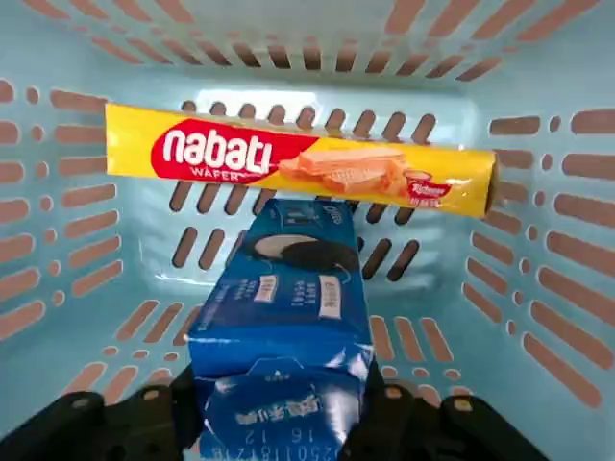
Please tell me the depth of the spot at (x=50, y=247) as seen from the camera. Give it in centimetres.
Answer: Maybe 21.4 centimetres.
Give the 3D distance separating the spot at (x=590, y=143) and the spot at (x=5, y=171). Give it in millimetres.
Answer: That's roughly 276 millimetres.
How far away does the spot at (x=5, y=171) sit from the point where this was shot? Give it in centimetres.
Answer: The depth is 18.2 centimetres.
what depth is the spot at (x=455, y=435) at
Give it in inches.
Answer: 3.7 inches, roughly.
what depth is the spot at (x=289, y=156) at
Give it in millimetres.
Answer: Somewhere near 181 millimetres.
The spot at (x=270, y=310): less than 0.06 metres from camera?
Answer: no
